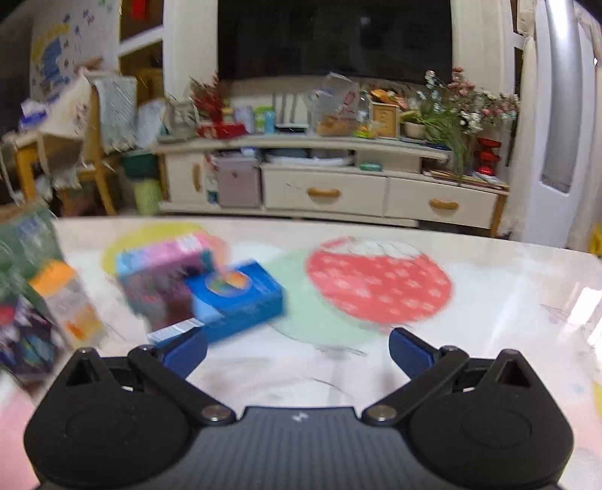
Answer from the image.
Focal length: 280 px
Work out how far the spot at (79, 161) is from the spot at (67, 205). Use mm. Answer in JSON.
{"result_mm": 352}
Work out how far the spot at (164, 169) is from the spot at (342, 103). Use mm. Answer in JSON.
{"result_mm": 902}
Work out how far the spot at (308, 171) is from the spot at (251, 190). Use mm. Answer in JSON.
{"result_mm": 261}
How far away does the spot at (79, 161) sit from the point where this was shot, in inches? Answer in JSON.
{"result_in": 42.1}
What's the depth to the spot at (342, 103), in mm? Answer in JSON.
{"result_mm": 966}
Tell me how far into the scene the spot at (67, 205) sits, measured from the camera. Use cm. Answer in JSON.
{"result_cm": 123.4}
